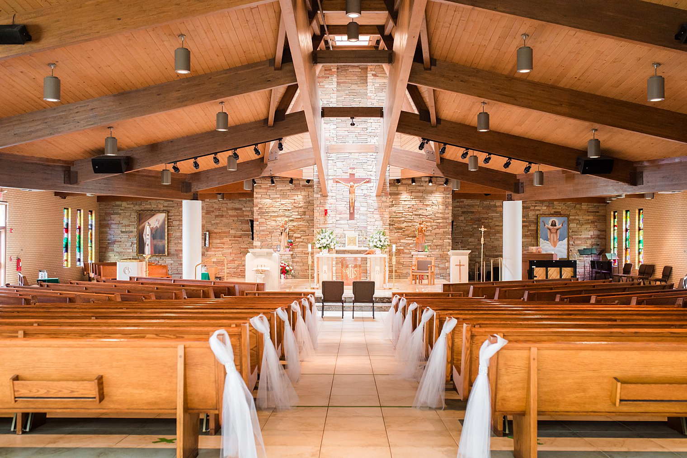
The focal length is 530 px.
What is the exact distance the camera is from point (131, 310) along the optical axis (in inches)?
228

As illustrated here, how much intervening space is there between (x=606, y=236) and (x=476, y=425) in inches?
757

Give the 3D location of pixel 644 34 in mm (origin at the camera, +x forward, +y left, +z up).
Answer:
(5730, -3252, 2096)

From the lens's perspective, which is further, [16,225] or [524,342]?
[16,225]

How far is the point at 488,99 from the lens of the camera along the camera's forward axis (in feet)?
27.7

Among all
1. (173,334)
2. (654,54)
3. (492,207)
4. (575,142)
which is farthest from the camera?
(492,207)

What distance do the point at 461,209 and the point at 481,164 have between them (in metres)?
6.43

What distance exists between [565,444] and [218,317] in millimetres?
3164

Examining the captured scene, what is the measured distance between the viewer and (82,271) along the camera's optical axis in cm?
1866

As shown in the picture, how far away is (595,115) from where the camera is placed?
8219 millimetres

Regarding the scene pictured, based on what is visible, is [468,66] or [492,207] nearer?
[468,66]

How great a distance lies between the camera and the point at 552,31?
679 cm

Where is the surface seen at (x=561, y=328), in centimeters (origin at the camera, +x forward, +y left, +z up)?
(446, -183, -83)

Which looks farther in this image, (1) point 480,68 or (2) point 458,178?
(2) point 458,178

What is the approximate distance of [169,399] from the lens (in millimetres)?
3535

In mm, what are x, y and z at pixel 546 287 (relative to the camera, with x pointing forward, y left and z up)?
(9758, -3735, -1068)

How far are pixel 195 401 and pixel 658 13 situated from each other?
5988 millimetres

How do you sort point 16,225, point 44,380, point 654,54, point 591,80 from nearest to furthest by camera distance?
point 44,380
point 654,54
point 591,80
point 16,225

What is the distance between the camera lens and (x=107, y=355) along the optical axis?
3525 mm

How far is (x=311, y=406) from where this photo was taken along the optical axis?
4895 millimetres

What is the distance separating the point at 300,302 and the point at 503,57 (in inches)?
182

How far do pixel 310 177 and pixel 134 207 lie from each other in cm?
733

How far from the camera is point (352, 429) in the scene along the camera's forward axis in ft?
13.9
